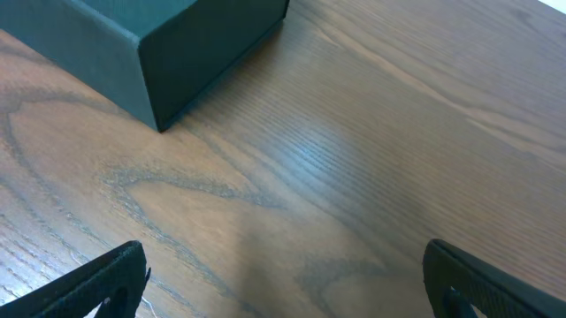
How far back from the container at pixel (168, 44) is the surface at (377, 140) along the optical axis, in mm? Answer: approximately 85 millimeters
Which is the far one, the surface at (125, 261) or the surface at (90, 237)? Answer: the surface at (90, 237)
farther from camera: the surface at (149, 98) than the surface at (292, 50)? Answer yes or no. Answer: no
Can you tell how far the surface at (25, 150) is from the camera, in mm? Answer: approximately 179 millimeters
